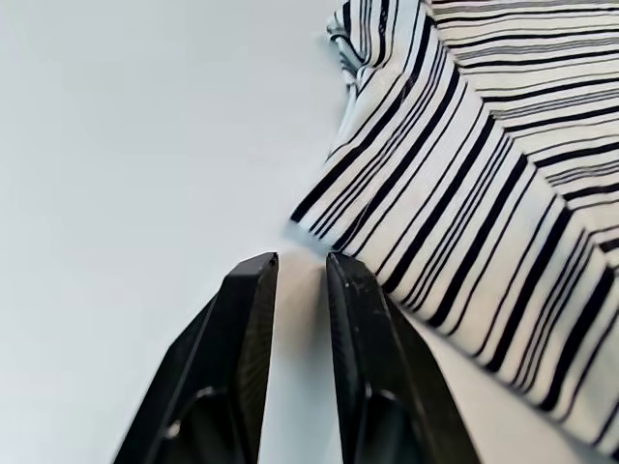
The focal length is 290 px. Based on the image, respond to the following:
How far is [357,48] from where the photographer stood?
0.432 ft

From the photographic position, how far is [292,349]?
96 millimetres

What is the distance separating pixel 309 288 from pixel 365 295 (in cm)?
3.6

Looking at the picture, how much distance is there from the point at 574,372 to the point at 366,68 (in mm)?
140

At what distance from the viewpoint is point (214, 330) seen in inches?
2.42

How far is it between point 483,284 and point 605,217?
0.063 m

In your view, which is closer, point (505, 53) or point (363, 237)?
point (363, 237)

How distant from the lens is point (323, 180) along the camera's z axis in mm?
111

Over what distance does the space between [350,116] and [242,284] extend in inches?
3.46

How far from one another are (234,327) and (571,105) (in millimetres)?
178

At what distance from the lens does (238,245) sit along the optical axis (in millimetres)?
106

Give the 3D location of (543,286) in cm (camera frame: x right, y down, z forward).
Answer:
(8.2, 1.4, 10.4)

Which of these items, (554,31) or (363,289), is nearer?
(363,289)

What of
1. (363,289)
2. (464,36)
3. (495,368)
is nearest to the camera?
(363,289)

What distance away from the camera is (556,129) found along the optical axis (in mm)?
131

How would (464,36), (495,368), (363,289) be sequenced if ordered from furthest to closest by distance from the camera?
(464,36)
(495,368)
(363,289)

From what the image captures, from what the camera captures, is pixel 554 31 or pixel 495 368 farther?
pixel 554 31

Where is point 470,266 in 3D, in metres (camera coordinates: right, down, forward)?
(0.056, 0.007, 0.105)

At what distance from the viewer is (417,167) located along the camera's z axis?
0.114 metres

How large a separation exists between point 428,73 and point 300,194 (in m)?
0.082

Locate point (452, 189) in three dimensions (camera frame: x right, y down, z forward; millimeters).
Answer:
(54, -22, 113)

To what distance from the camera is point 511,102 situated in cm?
13.4

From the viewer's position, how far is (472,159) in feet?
0.387
